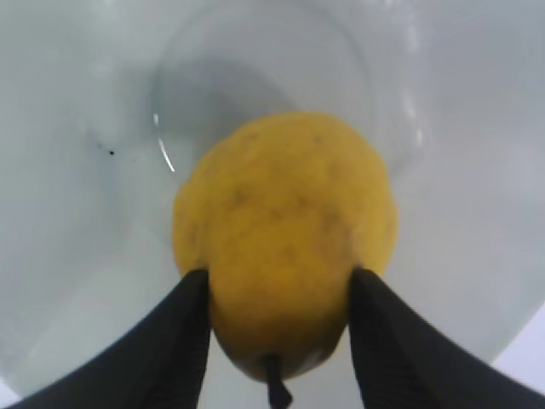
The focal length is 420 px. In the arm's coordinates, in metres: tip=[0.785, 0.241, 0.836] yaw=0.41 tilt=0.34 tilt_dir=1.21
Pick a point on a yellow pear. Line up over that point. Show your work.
Yellow pear: pixel (285, 247)
Spot straight below the gripper: (280, 300)
Gap right in the picture ≈ -0.003 m
Gap up in the picture ≈ 0.020 m
Picture right, in the arm's axes = (cos(yaw), sin(yaw)) = (cos(0.41), sin(0.41)) = (0.917, 0.399)
Picture up, in the arm's axes = (-sin(yaw), cos(yaw)) = (-0.399, 0.917)
Move = gap right × picture right + gap up × picture up = -0.003 × (0.917, 0.399) + 0.020 × (-0.399, 0.917) = (-0.011, 0.017) m
New position = tip + move = (0.785, 0.241) + (-0.011, 0.017) = (0.774, 0.258) m
Length of the move = √((-0.011)² + 0.017²) = 0.02025 m
Lined up before the move (within 0.02 m)? 0.02025 ≥ 0.02, so no
